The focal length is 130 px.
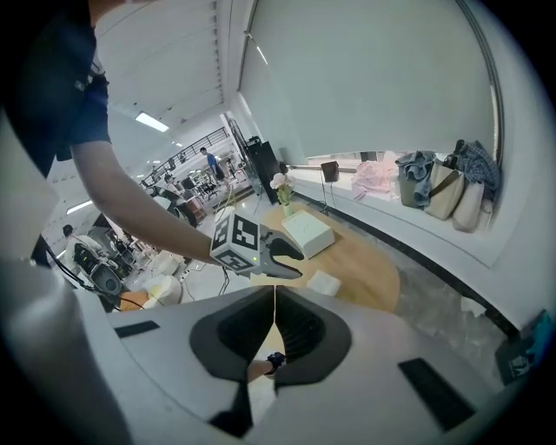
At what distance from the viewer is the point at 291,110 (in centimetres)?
133.9

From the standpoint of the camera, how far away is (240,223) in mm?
214

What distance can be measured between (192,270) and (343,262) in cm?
206.7

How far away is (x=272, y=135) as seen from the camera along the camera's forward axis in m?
2.292

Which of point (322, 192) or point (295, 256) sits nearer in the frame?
point (295, 256)

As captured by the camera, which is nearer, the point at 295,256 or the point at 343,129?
the point at 295,256

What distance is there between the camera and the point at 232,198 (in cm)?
410.7

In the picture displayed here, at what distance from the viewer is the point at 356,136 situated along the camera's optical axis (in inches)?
33.18

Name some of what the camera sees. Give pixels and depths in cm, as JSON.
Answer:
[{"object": "container", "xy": [323, 282], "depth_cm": 37.4}]

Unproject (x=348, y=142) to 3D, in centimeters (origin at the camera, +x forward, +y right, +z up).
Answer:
(94.6, 62.6, 69.3)

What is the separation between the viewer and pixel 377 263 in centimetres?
36.7

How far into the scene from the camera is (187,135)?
3.135 m

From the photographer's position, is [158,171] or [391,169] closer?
[391,169]

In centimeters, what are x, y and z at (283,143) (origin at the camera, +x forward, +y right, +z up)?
(209.7, 12.9, 137.5)

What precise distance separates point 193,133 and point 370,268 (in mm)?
4976

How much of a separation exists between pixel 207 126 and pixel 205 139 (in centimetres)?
42.1

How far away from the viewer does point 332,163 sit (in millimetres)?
1155

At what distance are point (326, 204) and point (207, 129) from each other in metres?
4.332
